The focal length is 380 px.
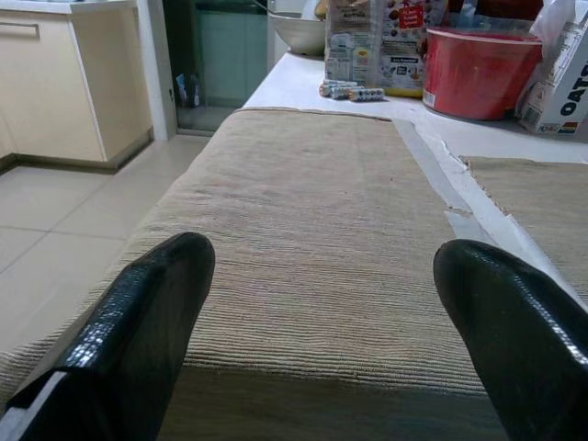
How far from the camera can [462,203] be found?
24.7cm

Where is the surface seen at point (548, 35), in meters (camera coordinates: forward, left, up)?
(0.355, -0.241, 0.177)

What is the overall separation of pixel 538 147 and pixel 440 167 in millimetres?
132

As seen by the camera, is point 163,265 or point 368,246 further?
point 368,246

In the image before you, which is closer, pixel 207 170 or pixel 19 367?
pixel 19 367

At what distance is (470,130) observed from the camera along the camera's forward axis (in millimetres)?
391

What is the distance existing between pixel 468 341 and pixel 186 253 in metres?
0.071

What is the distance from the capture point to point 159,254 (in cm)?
8.0

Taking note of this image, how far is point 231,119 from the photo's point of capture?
1.226 ft

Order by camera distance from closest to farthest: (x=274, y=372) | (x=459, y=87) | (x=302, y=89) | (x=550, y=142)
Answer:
(x=274, y=372) < (x=550, y=142) < (x=459, y=87) < (x=302, y=89)

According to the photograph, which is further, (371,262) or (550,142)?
(550,142)

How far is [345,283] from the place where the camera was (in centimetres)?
17.3

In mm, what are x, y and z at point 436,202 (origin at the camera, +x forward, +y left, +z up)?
(246, -92, 11)

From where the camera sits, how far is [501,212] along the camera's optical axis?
0.241 m

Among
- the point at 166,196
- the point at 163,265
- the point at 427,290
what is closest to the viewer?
the point at 163,265

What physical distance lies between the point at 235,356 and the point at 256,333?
0.012m

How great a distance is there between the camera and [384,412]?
0.138 meters

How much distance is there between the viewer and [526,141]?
0.366 meters

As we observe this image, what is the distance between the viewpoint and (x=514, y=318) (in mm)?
71

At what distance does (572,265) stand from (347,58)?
0.387 metres

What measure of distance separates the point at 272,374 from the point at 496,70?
389mm

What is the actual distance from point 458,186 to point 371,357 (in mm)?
178

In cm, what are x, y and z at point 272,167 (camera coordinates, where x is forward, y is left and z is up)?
(27.4, 1.9, 3.8)
